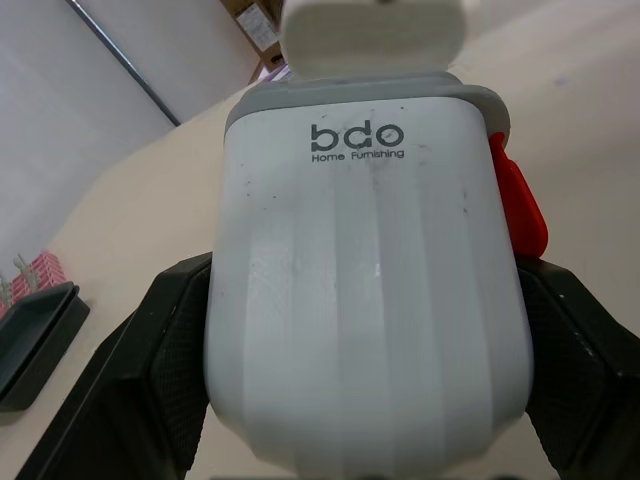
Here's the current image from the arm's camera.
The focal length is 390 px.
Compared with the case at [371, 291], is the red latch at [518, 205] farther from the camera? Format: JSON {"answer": true}
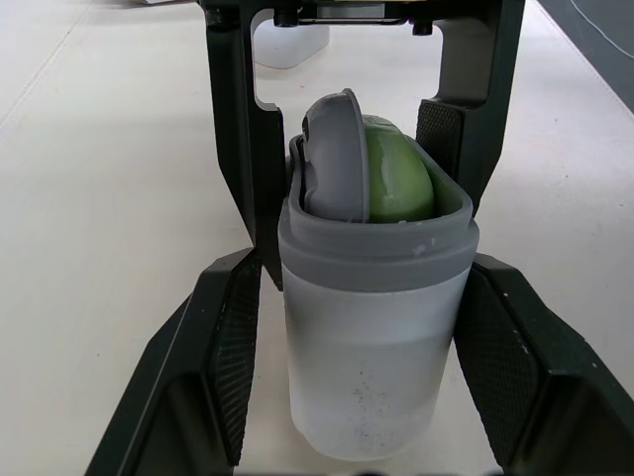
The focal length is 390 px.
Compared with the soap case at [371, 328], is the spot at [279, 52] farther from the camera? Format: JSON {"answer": true}
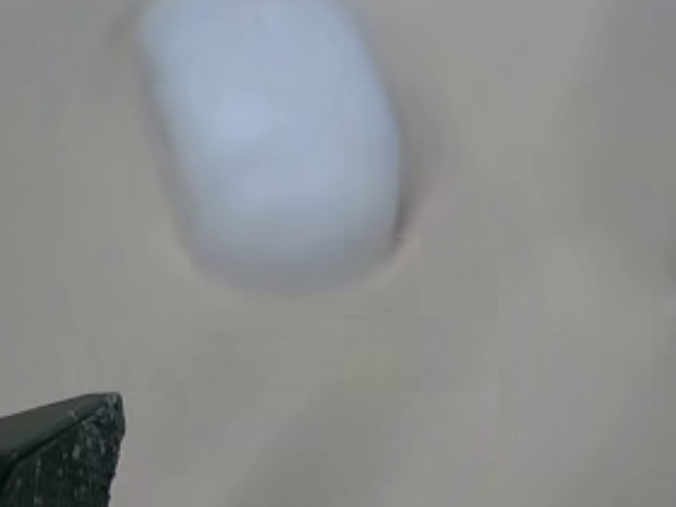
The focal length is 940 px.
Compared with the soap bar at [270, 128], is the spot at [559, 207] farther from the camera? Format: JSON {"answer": true}
